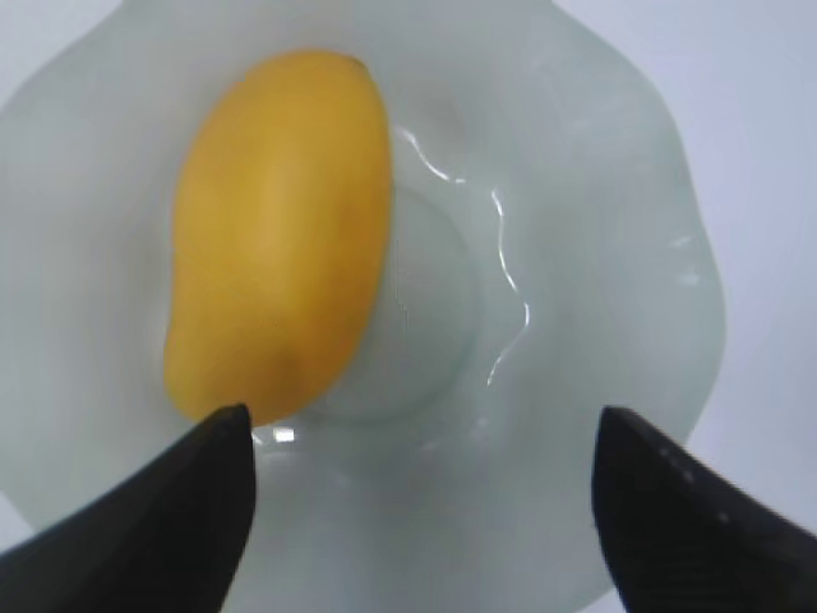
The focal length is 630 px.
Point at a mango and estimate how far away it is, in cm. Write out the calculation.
Location: (282, 213)
Opposite edges: (268, 421), (292, 53)
Span in the image = √((292 − 268)² + (421 − 53)²) = 369 px
Actual span ≈ 10.7 cm
Distance = focal length × actual span / span in the image = 630 × 10.7 / 369 = 18.3 cm
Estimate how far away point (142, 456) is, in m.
0.190
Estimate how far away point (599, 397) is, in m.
0.220
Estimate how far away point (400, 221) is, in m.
0.229
